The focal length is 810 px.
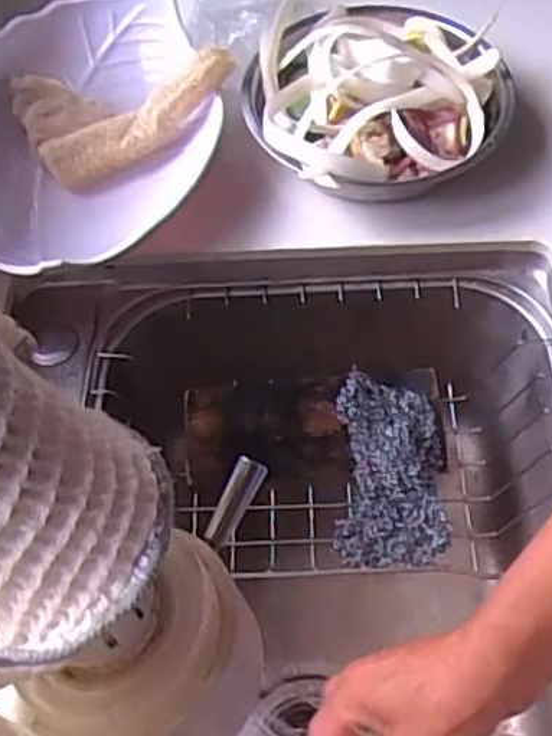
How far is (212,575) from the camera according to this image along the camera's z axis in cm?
22.9

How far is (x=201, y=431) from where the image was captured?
644 millimetres

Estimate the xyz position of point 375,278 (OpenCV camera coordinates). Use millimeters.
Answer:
(77, -69, 624)

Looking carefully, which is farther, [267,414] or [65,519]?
[267,414]

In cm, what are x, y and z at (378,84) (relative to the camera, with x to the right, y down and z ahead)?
(7.7, -21.4, 59.8)

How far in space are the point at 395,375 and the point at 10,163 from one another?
1.150 feet

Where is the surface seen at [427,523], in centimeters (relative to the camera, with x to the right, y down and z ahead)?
(10.8, 11.1, 58.3)

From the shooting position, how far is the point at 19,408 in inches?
6.54

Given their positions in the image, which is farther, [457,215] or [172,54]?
[172,54]

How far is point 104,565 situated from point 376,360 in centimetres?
50.2

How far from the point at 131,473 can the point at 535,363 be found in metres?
0.464

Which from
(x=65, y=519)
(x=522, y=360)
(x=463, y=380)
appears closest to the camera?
(x=65, y=519)

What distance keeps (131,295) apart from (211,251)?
0.075 meters

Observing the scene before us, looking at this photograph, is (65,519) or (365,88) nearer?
(65,519)

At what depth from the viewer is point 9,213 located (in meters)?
0.606

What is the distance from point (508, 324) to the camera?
0.617 m

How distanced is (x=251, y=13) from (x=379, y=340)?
11.25 inches

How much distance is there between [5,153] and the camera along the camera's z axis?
25.17 inches

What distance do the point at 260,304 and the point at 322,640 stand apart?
0.920 feet

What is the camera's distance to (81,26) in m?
0.703

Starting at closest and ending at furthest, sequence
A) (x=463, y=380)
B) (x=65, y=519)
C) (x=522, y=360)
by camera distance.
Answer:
(x=65, y=519), (x=522, y=360), (x=463, y=380)

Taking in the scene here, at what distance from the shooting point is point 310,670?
26.54 inches

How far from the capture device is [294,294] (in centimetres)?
62.5
